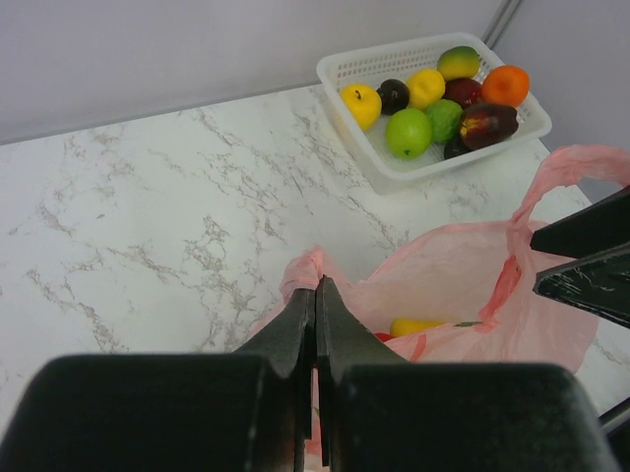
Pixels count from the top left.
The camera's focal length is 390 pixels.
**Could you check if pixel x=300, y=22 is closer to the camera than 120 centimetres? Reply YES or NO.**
YES

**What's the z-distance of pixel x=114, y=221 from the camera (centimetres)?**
Depth: 55.6 centimetres.

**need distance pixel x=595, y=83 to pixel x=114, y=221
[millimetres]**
It's about 869 millimetres.

